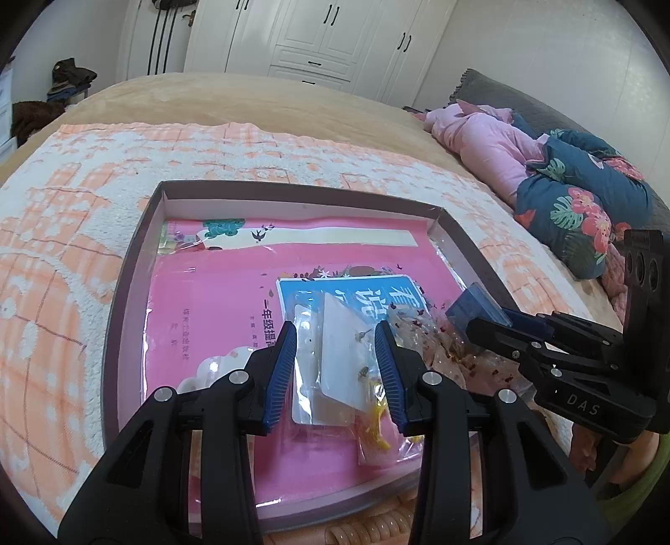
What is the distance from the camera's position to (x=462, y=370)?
14.3cm

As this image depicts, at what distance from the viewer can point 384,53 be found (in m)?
1.855

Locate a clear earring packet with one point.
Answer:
(335, 364)

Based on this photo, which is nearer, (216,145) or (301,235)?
(301,235)

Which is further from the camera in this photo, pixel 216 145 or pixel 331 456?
pixel 216 145

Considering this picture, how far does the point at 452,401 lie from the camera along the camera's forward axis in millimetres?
63

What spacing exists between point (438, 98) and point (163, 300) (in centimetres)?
278.8

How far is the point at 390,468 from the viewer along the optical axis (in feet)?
0.366

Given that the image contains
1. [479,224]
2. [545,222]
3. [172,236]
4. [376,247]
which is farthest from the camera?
[545,222]

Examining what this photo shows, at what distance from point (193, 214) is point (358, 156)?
31.4cm

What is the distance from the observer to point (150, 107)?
39.1cm

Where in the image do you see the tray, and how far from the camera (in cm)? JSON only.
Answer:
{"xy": [125, 294], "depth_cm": 10.7}

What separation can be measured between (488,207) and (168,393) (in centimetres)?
61.2

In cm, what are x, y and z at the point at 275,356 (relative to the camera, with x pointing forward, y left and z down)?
(9.0, 2.2, 3.3)

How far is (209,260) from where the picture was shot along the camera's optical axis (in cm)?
17.6

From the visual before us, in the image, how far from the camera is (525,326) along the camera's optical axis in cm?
14.4

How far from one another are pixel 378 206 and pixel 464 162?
727 mm

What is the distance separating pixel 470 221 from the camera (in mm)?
374

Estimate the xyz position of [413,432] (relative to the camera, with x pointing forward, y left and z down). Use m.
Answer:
(0.062, -0.023, 0.049)
